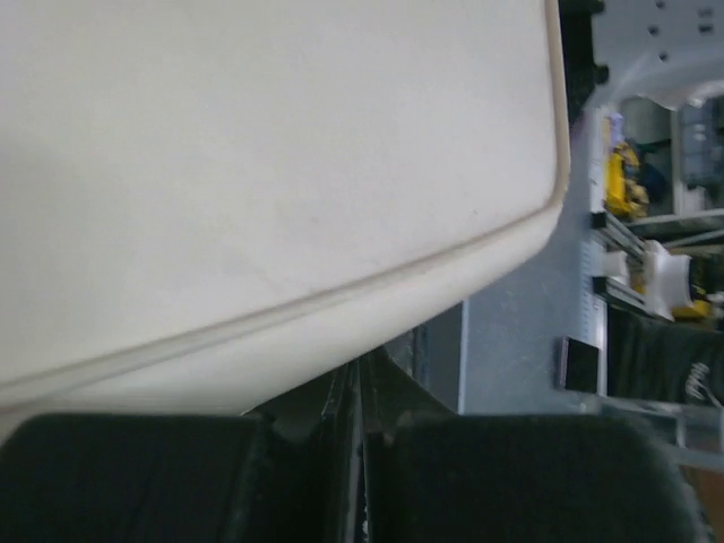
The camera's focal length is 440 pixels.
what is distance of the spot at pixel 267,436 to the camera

The distance from the camera to the spot at pixel 267,436 is 1.5 inches.

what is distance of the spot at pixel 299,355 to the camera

The distance from the camera to the spot at pixel 299,355 is 3.3 inches.

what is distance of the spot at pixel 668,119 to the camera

The distance from the camera to the spot at pixel 668,119 is 122.3 inches.

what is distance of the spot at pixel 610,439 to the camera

The distance from the camera to the spot at pixel 610,439 is 1.3 inches.

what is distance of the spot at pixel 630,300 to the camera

The distance from the camera to the spot at pixel 630,300 is 31.6 inches.

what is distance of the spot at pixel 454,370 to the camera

The distance from the camera to the spot at pixel 454,370 is 16.9 inches.

